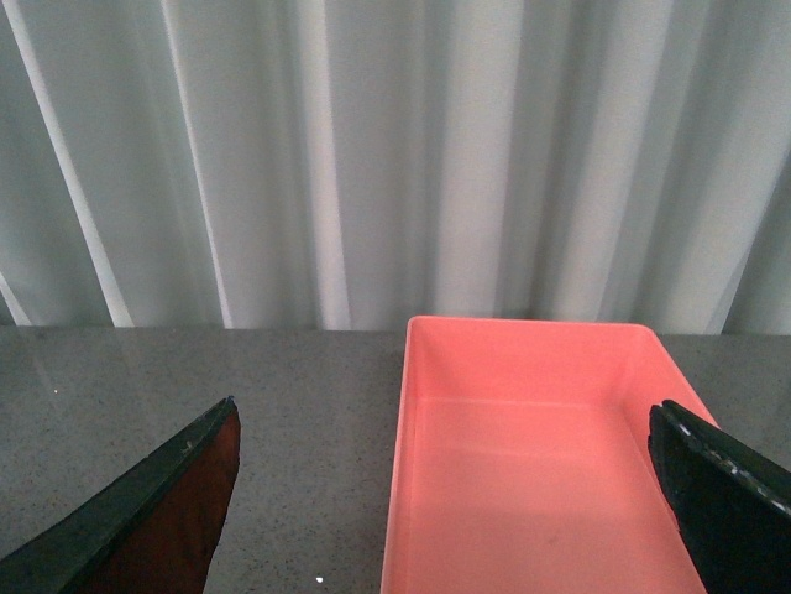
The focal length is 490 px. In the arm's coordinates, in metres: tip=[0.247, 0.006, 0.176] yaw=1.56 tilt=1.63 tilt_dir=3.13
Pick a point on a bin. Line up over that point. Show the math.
Bin: pixel (532, 459)
Spot straight below the gripper: below the picture
Error right in the picture ≈ 0.115 m
Error up in the picture ≈ 0.276 m
Picture right, in the arm's axes = (cos(yaw), sin(yaw)) = (cos(1.56), sin(1.56)) = (0.011, 1.000)
Picture up, in the arm's axes = (-sin(yaw), cos(yaw)) = (-1.000, 0.011)
Move = error right × picture right + error up × picture up = 0.115 × (0.011, 1.000) + 0.276 × (-1.000, 0.011) = (-0.275, 0.118) m
New position = tip + move = (0.247, 0.006) + (-0.275, 0.118) = (-0.028, 0.124) m
Length of the move = √((-0.275)² + 0.118²) = 0.299 m
Lined up before moving (within 0.02 m)? 0.299 ≥ 0.02, so no
